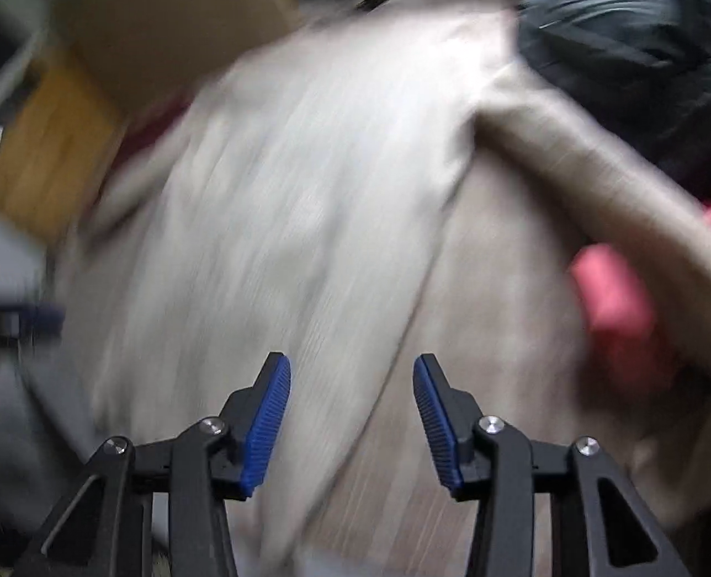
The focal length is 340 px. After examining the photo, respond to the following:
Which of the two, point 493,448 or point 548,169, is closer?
point 493,448

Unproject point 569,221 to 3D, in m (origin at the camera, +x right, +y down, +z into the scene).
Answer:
(0.123, -0.037, 0.164)

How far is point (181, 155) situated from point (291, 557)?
16.14 inches

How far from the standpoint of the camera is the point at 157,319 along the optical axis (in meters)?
0.250

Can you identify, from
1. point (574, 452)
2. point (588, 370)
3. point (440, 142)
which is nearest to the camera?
point (574, 452)

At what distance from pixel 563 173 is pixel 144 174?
0.469 metres

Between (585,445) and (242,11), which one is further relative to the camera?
(242,11)

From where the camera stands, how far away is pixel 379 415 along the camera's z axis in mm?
162

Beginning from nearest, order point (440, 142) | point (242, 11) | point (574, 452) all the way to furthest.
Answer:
point (574, 452) < point (440, 142) < point (242, 11)

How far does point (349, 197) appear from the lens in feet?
0.703

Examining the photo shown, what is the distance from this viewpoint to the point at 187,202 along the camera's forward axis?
0.294 metres

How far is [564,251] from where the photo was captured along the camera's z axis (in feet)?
0.522

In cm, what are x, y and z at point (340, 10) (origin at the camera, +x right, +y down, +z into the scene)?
(-2.0, -40.7, 37.4)

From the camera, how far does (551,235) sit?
0.540 feet

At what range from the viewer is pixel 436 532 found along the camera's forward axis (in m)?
0.129

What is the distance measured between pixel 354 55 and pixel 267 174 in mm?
170

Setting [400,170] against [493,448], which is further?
[400,170]

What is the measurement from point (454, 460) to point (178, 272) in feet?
0.847

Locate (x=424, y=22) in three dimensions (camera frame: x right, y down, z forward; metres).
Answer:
(0.077, -0.289, 0.281)

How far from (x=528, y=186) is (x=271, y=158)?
20.1 cm

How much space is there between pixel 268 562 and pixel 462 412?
0.528ft

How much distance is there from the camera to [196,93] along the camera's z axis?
43.3 centimetres

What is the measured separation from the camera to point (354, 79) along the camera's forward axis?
0.891 ft
